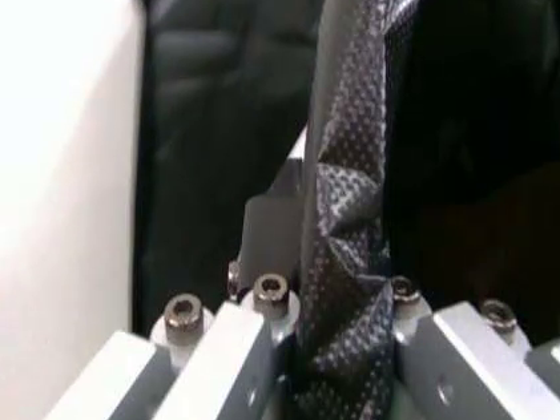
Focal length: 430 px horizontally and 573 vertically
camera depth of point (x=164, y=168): 31 cm
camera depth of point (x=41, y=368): 37 cm
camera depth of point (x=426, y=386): 8 cm
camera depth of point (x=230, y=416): 7 cm
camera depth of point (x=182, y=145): 31 cm
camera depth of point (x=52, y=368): 37 cm
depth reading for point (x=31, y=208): 33 cm
